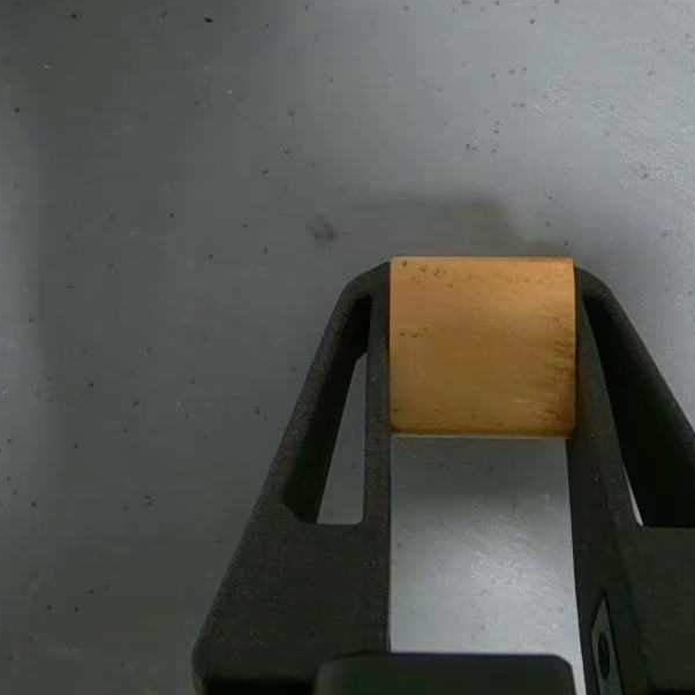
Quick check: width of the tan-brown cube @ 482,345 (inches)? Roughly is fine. 1
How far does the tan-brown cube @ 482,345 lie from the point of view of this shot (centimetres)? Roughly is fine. 12
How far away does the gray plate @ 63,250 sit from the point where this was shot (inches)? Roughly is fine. 5
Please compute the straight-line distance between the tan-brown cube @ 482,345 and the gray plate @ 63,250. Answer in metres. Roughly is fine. 0.08
